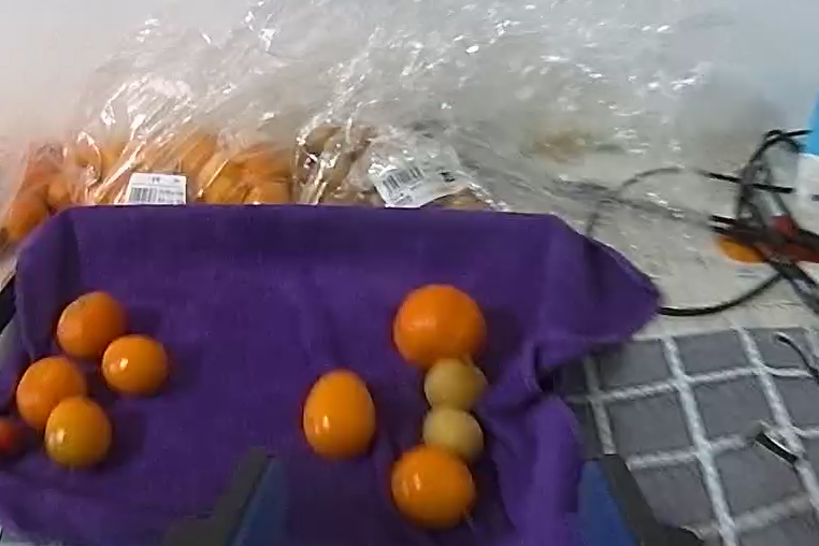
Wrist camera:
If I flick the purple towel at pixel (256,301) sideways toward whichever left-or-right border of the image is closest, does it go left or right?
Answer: Left
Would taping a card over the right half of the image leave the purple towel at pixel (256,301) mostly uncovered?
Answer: Yes
